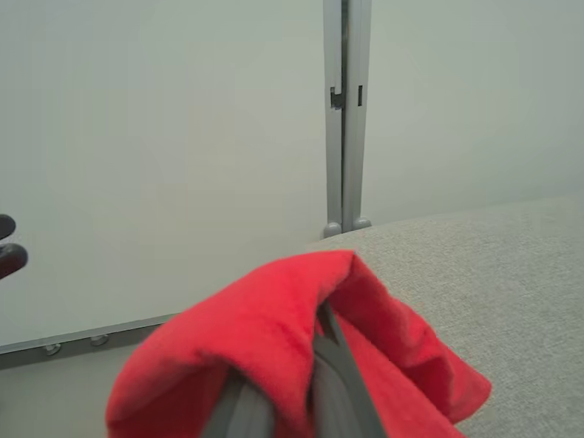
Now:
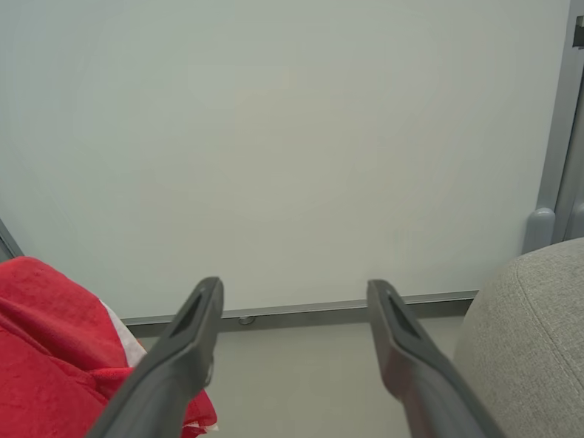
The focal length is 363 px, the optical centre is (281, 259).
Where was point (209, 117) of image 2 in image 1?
[47, 148]
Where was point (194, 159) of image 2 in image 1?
[33, 186]
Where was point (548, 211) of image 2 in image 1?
[337, 225]
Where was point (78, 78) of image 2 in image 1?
out of view
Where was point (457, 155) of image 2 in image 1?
[264, 183]
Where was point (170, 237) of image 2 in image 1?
hidden
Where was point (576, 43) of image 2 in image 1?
[333, 105]
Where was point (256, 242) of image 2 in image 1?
[102, 262]
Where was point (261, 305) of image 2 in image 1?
[113, 323]
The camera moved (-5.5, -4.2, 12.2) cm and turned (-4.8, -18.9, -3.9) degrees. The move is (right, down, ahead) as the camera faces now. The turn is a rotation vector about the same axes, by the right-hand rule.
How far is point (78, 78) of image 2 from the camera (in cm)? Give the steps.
Match in image 1: out of view, so can't triangulate
Depth by eye ≈ 52.7 cm
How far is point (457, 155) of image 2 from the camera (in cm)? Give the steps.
Match in image 1: (264, 183)
Lens distortion: small
Without the rotation = (264, 183) rotated by (4.8, 18.9, 3.9) degrees = (394, 150)
Disparity in x = 394 - 457 = -63 px
Pixels from centre = 394 - 281 = 113 px
Depth = (focal length × move right - pixels from centre × move ahead) / disparity = (363 × (-5.5) - 113 × 12.2) / (-63) = (-1996.5 - 1378.6) / (-63) = -3375.1 / (-63) = 53.6 cm
